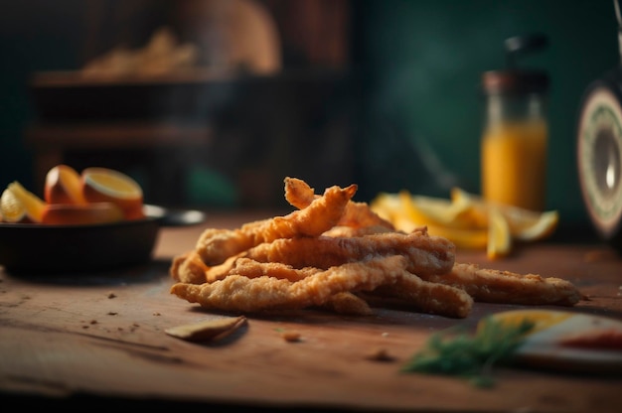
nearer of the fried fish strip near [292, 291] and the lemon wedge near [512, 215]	the fried fish strip
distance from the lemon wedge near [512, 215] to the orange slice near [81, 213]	32.8 cm
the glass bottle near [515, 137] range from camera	86.5 cm
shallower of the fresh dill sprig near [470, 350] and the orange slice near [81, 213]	the fresh dill sprig
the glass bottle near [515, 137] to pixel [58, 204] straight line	39.0 cm
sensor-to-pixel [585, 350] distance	45.3 cm
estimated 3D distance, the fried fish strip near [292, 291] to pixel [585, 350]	14.8 cm
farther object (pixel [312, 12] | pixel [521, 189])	pixel [312, 12]
